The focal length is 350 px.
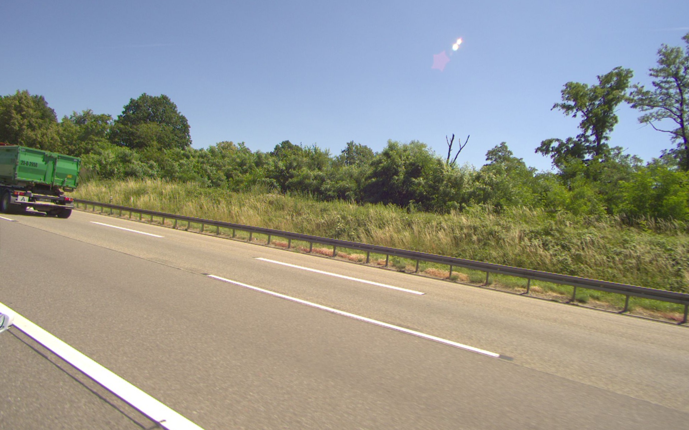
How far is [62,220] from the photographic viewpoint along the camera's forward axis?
57.5 ft

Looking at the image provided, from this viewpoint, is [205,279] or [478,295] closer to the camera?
[205,279]

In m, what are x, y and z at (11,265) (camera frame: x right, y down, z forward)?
(-6.16, 0.72, 6.52)

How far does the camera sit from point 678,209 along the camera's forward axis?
18.7 metres

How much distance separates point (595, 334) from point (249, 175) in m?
39.6

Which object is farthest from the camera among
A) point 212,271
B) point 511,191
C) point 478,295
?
point 511,191

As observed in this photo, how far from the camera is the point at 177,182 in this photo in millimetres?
35750

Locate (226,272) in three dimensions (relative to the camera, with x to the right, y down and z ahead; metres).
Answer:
(-2.93, 1.14, 8.67)

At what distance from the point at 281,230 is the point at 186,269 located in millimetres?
12131

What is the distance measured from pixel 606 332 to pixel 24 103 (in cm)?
7980

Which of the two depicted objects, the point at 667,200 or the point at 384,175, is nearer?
the point at 667,200

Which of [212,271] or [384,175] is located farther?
[384,175]

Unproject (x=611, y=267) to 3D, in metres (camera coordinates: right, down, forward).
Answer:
(9.75, 1.52, 13.00)

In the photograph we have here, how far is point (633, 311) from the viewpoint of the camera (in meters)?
10.8

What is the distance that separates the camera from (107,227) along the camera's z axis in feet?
56.8

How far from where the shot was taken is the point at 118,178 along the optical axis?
3813 cm

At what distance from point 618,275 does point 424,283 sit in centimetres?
699

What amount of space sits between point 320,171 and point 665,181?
1020 inches

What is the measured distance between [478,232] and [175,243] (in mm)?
12990

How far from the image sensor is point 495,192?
2063cm

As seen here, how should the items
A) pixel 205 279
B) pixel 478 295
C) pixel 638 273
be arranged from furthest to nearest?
pixel 638 273 → pixel 478 295 → pixel 205 279

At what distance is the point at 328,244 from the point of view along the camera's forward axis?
53.3 feet

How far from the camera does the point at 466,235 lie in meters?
16.1
